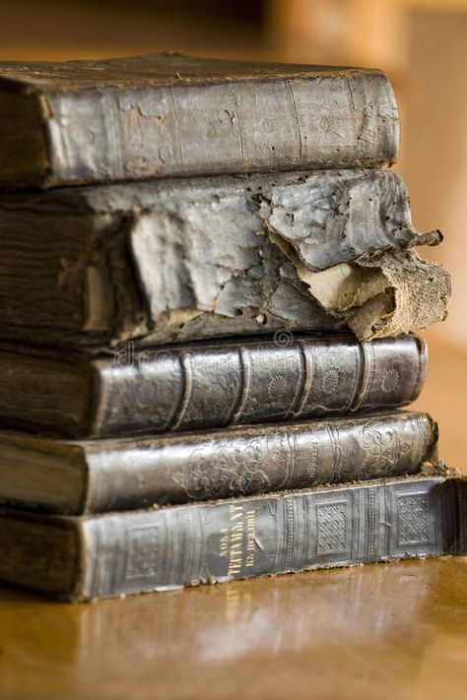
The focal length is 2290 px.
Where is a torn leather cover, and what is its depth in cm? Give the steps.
Pixel: (380, 292)
Edge pixels: (300, 277), (449, 296)
Size in pixels = √((449 - 300)² + (296 - 277)²) = 150 px
Physical size ≈ 7.5 cm
Distance from the camera = focal length · physical size / size in pixels = 2290 · 7.5 / 150 = 114.5 cm
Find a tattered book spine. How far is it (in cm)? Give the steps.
Pixel: (267, 536)
Edge pixels: (84, 559), (462, 497)
Size in pixels = √((462 - 84)² + (559 - 497)²) = 383 px
Physical size ≈ 18.5 cm
Distance from the camera = focal length · physical size / size in pixels = 2290 · 18.5 / 383 = 110.6 cm
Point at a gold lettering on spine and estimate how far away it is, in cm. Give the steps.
Pixel: (238, 540)
Edge pixels: (236, 575), (240, 504)
Size in pixels = √((240 - 236)² + (575 - 504)²) = 71 px
Physical size ≈ 3.4 cm
Distance from the camera = focal length · physical size / size in pixels = 2290 · 3.4 / 71 = 109.7 cm
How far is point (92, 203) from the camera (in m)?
1.03
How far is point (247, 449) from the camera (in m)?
1.10
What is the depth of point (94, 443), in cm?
104.7
